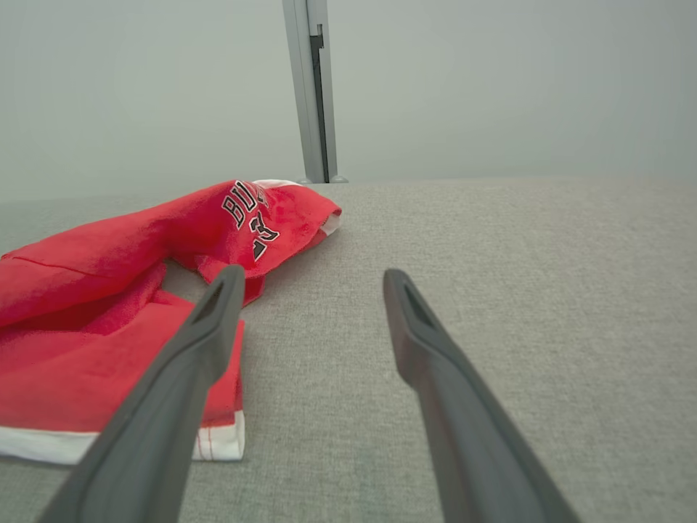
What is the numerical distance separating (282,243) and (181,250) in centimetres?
7.2

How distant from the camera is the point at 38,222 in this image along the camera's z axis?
0.36 metres

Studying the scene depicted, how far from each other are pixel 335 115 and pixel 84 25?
1.512 ft

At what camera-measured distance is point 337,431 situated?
0.537 ft

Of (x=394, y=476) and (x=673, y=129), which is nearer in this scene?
(x=394, y=476)

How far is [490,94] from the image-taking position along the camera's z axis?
592 mm

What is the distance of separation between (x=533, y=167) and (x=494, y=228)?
0.45 meters

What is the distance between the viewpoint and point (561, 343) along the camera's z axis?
0.20 m

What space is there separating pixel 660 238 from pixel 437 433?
302 millimetres

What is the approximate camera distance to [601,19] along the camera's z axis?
520 mm

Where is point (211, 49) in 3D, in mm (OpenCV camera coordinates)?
(-229, -357, 570)

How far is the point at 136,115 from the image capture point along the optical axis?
2.113 ft

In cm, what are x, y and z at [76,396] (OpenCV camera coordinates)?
(-13.2, 6.6, 16.0)

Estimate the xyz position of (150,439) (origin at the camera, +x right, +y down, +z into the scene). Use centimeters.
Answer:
(-3.4, 3.0, 5.8)

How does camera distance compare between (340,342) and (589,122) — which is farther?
(589,122)

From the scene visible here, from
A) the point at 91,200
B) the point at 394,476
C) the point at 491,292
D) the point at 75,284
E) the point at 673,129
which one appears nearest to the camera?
the point at 394,476

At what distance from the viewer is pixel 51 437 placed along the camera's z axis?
155 millimetres

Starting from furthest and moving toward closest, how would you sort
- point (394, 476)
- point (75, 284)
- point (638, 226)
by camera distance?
point (638, 226)
point (75, 284)
point (394, 476)

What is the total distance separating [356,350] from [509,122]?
57.1cm

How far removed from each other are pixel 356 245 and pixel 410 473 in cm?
16.5

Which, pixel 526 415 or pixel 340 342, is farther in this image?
pixel 340 342

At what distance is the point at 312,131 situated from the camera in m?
0.65

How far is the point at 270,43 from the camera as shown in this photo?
0.56m
